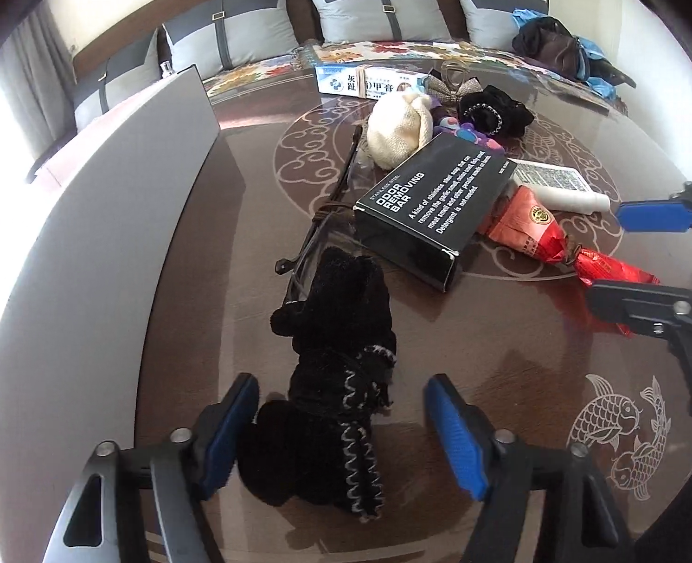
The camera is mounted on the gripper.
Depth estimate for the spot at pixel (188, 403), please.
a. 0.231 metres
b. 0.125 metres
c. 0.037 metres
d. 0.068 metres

b

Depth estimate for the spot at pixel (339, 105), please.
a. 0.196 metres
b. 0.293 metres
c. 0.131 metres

b

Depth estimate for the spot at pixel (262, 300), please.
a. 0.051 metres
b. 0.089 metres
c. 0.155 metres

c

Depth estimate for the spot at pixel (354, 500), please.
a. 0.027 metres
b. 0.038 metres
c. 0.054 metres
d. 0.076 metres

d

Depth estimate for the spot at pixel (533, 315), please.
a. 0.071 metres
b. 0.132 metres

b

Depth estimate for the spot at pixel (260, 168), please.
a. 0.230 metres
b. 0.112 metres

a

